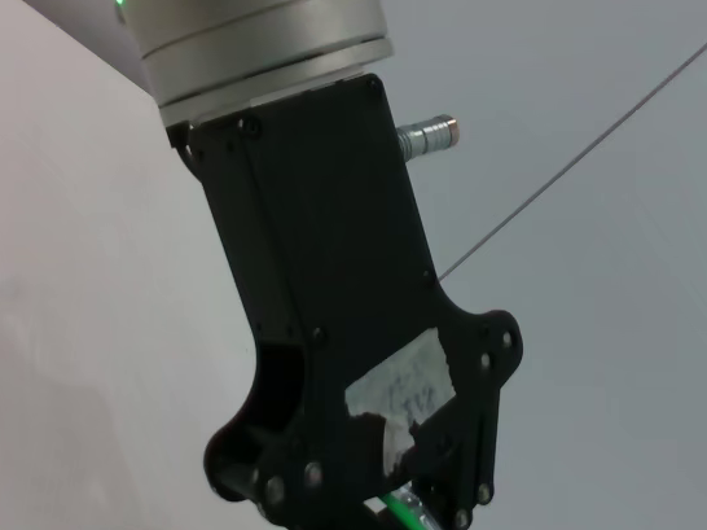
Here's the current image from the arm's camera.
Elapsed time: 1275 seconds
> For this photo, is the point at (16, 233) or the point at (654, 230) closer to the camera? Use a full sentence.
Weighing the point at (16, 233) against the point at (654, 230) for camera distance, the nearer is the point at (16, 233).
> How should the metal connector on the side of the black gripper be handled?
Gently, without bending or knocking it.
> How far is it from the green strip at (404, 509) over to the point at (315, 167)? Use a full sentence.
The distance separating the green strip at (404, 509) and the point at (315, 167) is roughly 0.083m.
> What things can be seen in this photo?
A black gripper body with a torn pale sticker, a silver cylindrical part, a metal connector, a thin cable or line, a bit of green, and pale plain surfaces behind.
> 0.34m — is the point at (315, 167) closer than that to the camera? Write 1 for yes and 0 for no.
1
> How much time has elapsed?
1275 seconds
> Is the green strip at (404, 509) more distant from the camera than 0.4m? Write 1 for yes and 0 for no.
0
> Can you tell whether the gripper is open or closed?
No, the ends of its fingers are out of view, so it's not possible to tell.
